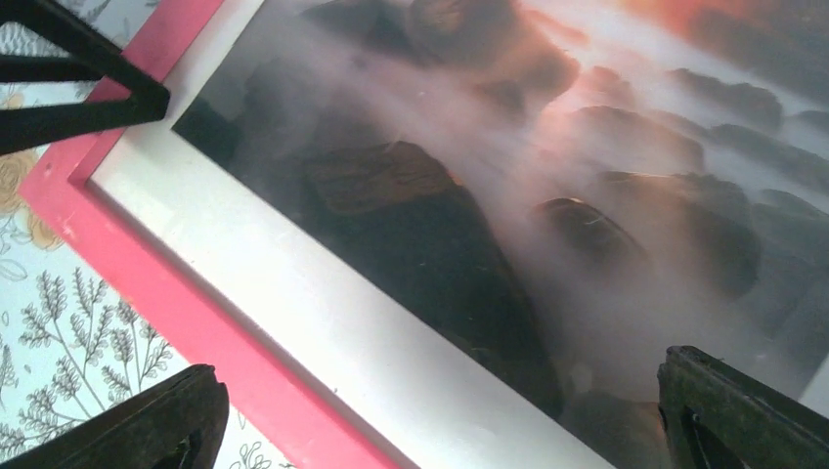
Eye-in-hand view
Input: My camera shows the pink rail at 264,391; should I move up or down in this frame to point straight at it?
Output: down
Input: Would the gripper still be short of the pink rail at 264,391 after advancing 0.8 inches in the direction it points?
Output: yes
Input: How far left/right must the TCP travel to sit in line with the pink rail at 264,391?
Output: 2.4 inches to the left
